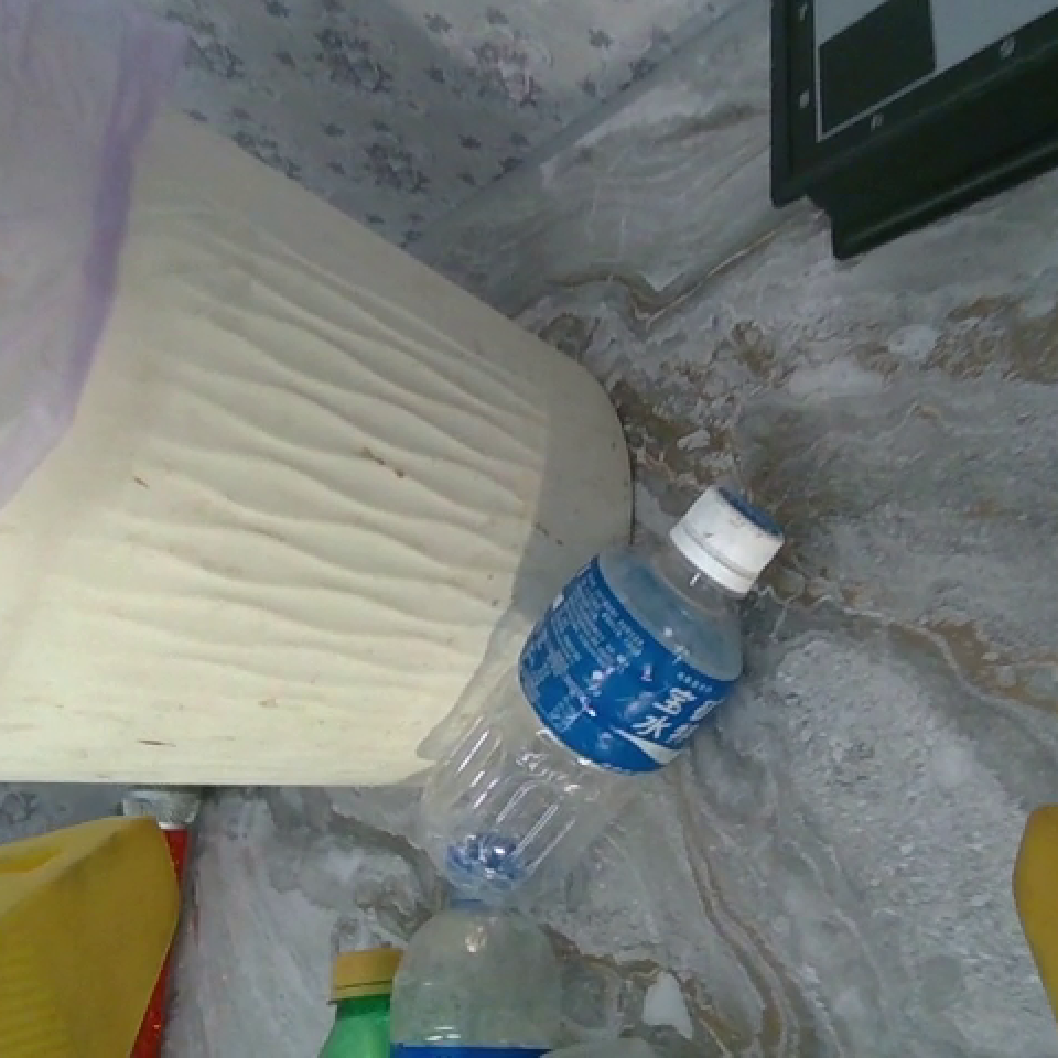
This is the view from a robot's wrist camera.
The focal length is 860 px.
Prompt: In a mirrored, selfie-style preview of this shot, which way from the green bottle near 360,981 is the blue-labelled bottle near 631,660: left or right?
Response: left

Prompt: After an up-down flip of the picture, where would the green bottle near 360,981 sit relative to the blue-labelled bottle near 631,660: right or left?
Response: left

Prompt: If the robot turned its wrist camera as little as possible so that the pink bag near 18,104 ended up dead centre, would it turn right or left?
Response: left

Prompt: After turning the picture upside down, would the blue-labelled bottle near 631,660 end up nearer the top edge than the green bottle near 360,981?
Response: no

